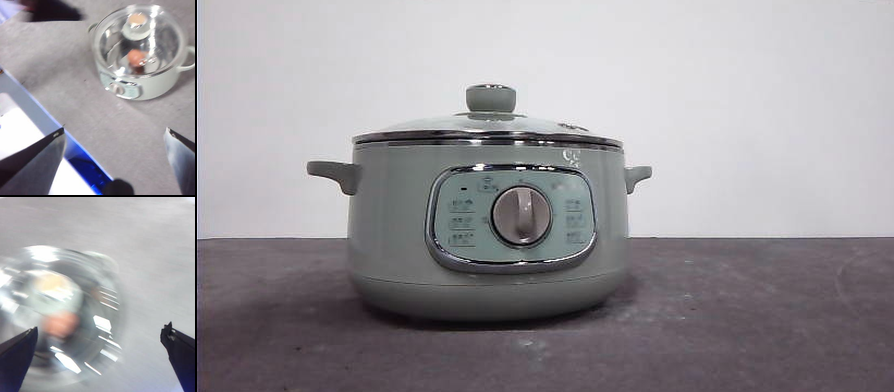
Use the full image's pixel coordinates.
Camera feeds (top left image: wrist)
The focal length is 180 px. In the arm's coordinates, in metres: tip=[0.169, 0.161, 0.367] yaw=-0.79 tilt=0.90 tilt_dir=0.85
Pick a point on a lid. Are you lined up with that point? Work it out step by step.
Lid: at (139, 38)
Spot straight below the gripper: (125, 182)
Gap right in the image ≈ 0.041 m
Gap up in the image ≈ 0.287 m
Image right, in the arm's axes = (cos(yaw), sin(yaw)) = (cos(-0.79), sin(-0.79)) = (0.704, -0.710)
Image up, in the arm's axes = (-sin(yaw), cos(yaw)) = (0.710, 0.704)
Move = gap right × image right + gap up × image up = 0.041 × (0.704, -0.710) + 0.287 × (0.710, 0.704) = (0.233, 0.173) m
Goal = tip + move = (0.169, 0.161) + (0.233, 0.173) = (0.402, 0.334) m
Distance to move = √(0.233² + 0.173²) = 0.290 m
Lined up (within 0.02 m)? 0.290 ≥ 0.02, so no
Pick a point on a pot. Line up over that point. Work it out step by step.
Pot: at (142, 57)
Spot straight below the gripper: (125, 182)
Gap right in the image ≈ 0.049 m
Gap up in the image ≈ 0.263 m
Image right, in the arm's axes = (cos(yaw), sin(yaw)) = (cos(-0.79), sin(-0.79)) = (0.704, -0.710)
Image up, in the arm's axes = (-sin(yaw), cos(yaw)) = (0.710, 0.704)
Move = gap right × image right + gap up × image up = 0.049 × (0.704, -0.710) + 0.263 × (0.710, 0.704) = (0.221, 0.150) m
Goal = tip + move = (0.169, 0.161) + (0.221, 0.150) = (0.390, 0.311) m
Distance to move = √(0.221² + 0.150²) = 0.267 m
Lined up before moving (within 0.02 m)? 0.267 ≥ 0.02, so no
